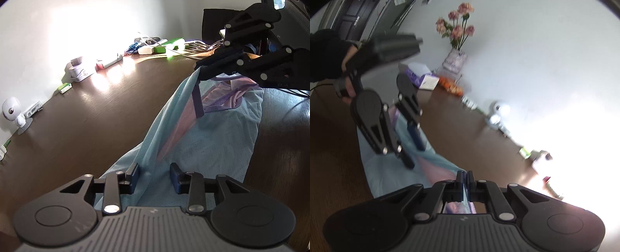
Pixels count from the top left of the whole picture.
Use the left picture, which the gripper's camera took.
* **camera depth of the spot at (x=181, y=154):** 17.6 centimeters.
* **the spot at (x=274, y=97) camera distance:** 22.4 centimeters.
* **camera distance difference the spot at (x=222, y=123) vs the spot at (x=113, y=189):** 11.4 centimeters.
